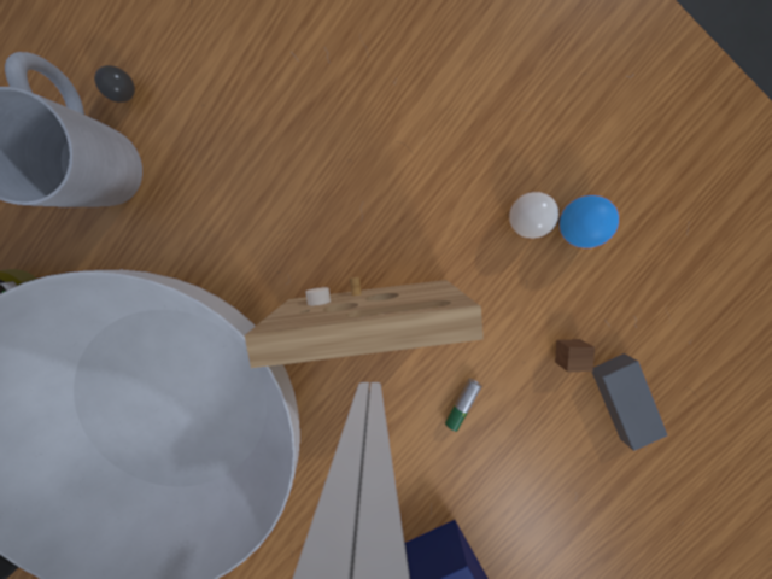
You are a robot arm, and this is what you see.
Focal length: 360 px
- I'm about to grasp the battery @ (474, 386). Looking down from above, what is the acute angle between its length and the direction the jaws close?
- about 64 degrees
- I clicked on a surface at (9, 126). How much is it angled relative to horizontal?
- about 88 degrees
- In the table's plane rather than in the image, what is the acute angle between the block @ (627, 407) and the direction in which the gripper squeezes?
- about 64 degrees
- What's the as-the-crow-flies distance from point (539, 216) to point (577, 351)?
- about 0.127m
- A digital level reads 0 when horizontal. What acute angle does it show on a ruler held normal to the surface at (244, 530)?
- about 19 degrees
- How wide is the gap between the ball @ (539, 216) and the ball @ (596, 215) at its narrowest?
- about 0.006m
